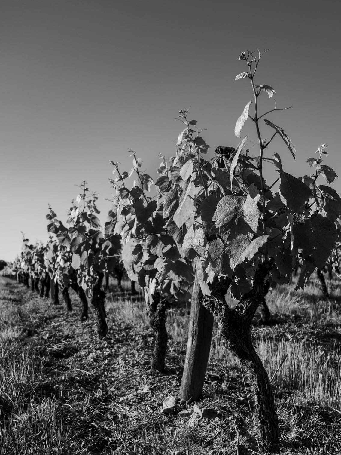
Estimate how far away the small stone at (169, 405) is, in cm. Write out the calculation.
Edges: (168, 396), (168, 413)
Actual span: about 17.6 cm
Span in pixels = 413 - 396 = 17 px
Focal length: about 340 px
Distance from the camera = focal length * actual span / span in pixels = 340 * 17.6 / 17 = 352.0 cm
